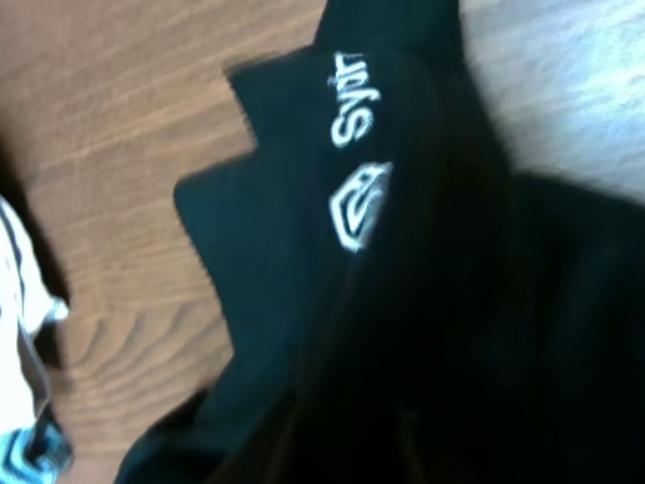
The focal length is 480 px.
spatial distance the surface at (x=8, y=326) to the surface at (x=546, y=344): 27.3 cm
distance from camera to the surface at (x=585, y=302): 17.0 cm
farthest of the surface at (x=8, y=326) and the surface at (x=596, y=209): the surface at (x=8, y=326)
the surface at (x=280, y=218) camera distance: 20.8 cm
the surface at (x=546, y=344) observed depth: 17.8 cm
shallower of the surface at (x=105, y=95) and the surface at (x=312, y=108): the surface at (x=312, y=108)
